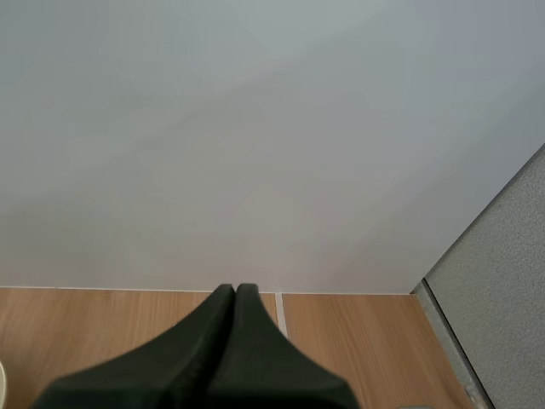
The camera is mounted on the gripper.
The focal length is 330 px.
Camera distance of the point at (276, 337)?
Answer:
about 77 mm
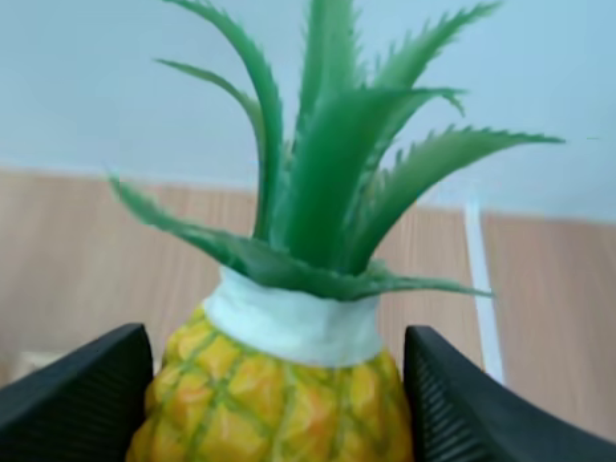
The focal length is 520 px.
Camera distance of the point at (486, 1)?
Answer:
about 241 mm
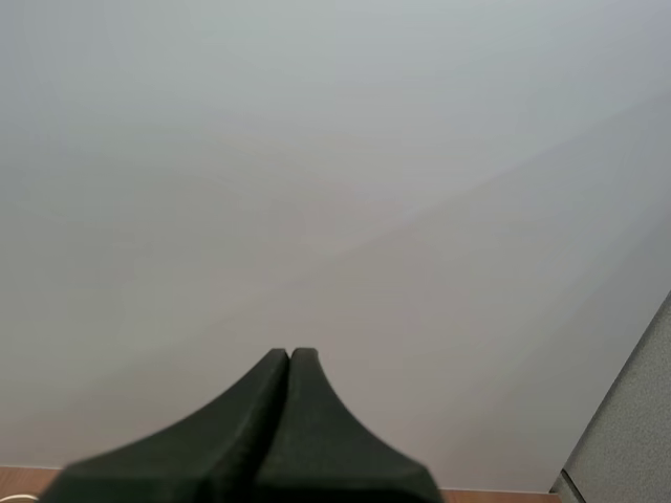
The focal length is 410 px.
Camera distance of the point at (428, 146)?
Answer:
about 350 mm
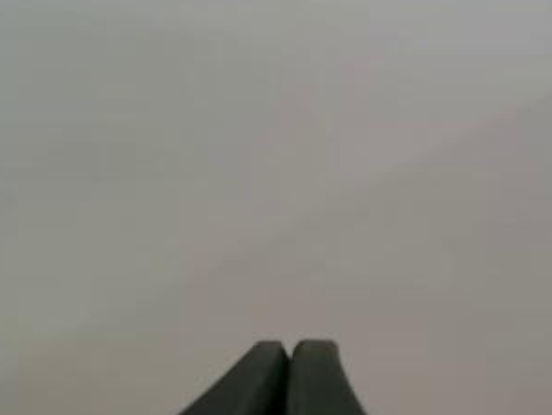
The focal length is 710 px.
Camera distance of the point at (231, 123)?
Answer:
about 385 mm
